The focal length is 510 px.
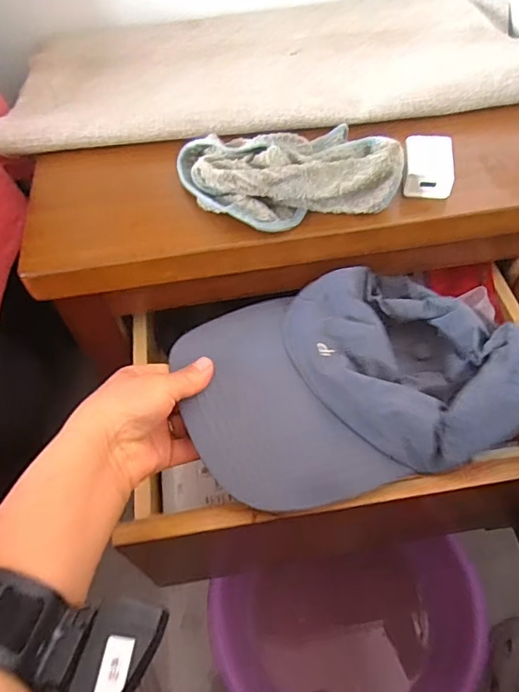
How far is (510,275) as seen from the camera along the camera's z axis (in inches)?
18.67

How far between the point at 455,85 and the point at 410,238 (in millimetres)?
151

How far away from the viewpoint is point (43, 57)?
1.762 feet

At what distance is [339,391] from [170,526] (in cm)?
14.2

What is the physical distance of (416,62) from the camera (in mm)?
479

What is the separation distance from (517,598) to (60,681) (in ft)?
1.97

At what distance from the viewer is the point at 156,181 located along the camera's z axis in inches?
16.83

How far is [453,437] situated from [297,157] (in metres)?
0.22

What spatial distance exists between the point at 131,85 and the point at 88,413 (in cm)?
36.3

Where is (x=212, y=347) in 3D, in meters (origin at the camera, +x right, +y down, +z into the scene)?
(-0.034, 0.001, 0.368)

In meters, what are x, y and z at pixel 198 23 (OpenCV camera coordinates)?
(-0.068, -0.359, 0.570)

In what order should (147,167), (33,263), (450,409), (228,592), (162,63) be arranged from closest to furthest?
(450,409), (33,263), (147,167), (162,63), (228,592)

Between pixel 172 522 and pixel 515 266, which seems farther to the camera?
pixel 515 266

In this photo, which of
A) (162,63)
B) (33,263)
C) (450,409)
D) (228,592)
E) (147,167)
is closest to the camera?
(450,409)

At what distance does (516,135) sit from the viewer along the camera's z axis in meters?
0.42

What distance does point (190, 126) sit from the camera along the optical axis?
43.5 cm

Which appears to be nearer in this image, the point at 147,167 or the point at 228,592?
the point at 147,167

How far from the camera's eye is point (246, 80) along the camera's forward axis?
487mm

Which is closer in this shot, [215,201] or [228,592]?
[215,201]

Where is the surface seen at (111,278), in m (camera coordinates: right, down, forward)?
(-0.111, -0.051, 0.384)

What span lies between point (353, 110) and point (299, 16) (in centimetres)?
20.9

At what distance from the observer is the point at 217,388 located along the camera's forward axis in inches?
13.48

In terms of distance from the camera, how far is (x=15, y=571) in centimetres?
22.5
